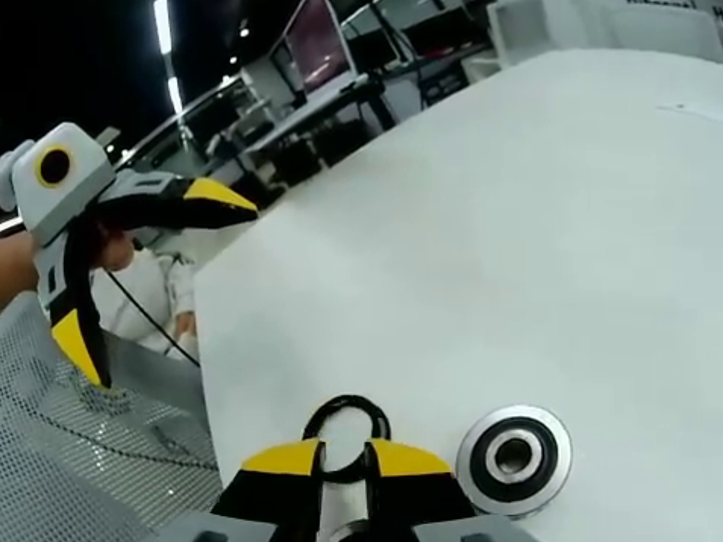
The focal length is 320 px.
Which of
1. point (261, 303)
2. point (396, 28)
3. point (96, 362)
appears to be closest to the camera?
point (96, 362)

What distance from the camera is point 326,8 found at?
456mm

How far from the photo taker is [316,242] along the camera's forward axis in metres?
0.328

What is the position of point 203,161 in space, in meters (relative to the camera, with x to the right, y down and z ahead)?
(-1.850, -1.322, 3.315)

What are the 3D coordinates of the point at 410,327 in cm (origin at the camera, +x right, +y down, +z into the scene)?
(2.8, 3.3, 18.2)

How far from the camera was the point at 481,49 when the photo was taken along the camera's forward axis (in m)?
1.581

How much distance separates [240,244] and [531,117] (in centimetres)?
45.0

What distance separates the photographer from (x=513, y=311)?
0.156 meters

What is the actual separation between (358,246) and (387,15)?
3800mm

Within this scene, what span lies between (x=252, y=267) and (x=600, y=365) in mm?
354

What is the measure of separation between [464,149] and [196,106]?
15.115 feet

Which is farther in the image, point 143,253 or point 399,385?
point 143,253

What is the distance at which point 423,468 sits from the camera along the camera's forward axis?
0.264 feet

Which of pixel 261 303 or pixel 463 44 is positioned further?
pixel 463 44

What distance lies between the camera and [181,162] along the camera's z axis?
3443mm

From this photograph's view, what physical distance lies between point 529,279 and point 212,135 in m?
3.344

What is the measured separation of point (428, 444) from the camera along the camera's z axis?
0.123m

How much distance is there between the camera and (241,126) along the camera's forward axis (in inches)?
121.40

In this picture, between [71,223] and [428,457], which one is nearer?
[428,457]

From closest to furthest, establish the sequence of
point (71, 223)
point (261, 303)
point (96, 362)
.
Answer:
point (96, 362)
point (71, 223)
point (261, 303)

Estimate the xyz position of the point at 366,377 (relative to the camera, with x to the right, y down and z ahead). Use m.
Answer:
(0.003, 0.058, 0.169)

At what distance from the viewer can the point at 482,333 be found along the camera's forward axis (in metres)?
0.155

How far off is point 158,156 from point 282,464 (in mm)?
4798
